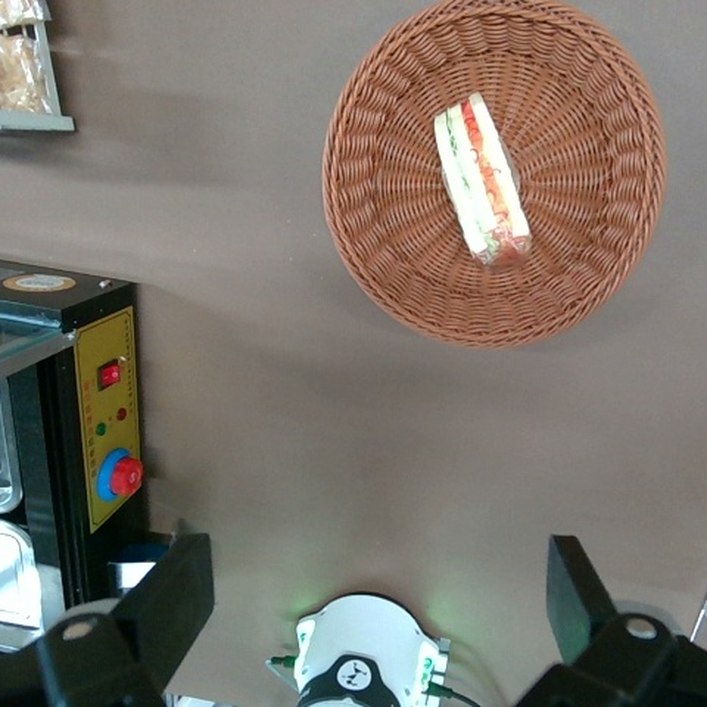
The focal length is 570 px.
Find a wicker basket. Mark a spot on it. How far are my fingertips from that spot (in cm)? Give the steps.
Where the fingertips would meet: pixel (384, 544), depth ≈ 16.3 cm
Wicker basket: pixel (572, 103), depth ≈ 50.1 cm
Forward = object depth − fingertip depth = 50.1 − 16.3 = 33.8 cm
Right of the fingertips ≈ 14.0 cm
Down from the fingertips ≈ -27.9 cm
Straight-line distance = √(forward² + right² + down²) = √(33.8² + 14.0² + (-27.9)²) = 46.0 cm
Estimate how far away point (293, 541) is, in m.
0.72
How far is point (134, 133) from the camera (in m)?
0.56
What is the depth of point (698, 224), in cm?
53.5
